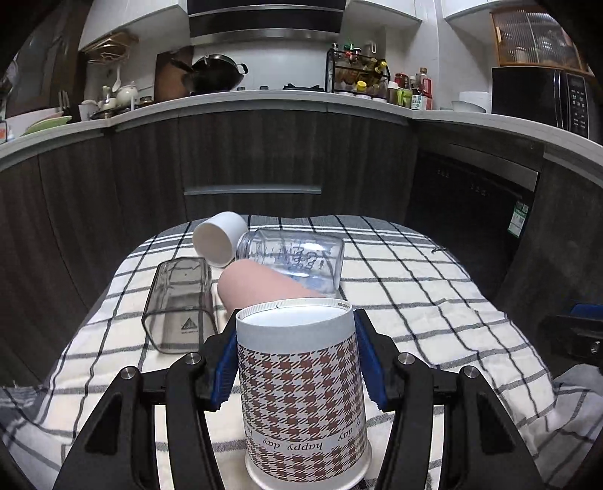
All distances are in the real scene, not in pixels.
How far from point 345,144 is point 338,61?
24.88 inches

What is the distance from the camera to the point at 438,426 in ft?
0.42

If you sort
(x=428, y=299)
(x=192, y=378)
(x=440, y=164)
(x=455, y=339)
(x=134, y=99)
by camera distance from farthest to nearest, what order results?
(x=134, y=99), (x=440, y=164), (x=428, y=299), (x=455, y=339), (x=192, y=378)

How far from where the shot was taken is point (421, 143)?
2.584ft

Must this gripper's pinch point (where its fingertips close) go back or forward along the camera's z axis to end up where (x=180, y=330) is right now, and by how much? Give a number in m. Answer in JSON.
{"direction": "forward", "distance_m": 0.081}

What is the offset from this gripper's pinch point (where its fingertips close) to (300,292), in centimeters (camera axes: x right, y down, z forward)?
(0.1, -0.6, 4.7)

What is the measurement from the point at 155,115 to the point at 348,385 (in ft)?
3.53

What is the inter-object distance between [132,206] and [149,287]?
2.989ft

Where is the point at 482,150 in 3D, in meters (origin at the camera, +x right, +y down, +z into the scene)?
(0.541, -0.308, 0.469)

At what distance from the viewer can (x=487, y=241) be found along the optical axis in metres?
0.50

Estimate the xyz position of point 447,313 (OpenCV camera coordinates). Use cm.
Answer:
(19.2, 7.5, 25.0)

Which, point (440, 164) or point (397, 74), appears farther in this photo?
point (397, 74)

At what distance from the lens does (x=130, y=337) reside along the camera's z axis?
0.625 feet

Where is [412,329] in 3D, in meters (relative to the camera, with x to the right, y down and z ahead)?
(0.129, 0.083, 0.232)

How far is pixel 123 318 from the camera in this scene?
211 millimetres

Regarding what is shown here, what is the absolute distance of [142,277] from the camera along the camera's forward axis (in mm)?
283

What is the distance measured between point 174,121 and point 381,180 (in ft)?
3.02

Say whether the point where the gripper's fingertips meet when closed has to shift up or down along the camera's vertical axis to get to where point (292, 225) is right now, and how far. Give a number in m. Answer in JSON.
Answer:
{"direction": "up", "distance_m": 0.094}

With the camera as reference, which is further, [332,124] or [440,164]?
[332,124]

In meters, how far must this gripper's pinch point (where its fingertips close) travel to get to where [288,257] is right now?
0.13

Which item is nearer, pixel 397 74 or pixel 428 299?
pixel 428 299

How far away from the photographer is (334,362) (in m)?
0.08

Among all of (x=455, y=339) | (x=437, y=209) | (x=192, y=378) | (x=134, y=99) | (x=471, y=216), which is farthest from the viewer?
(x=134, y=99)

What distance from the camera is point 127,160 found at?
0.78 m

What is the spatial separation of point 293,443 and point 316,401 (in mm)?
23

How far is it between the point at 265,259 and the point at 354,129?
0.80 meters

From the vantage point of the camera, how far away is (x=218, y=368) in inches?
2.94
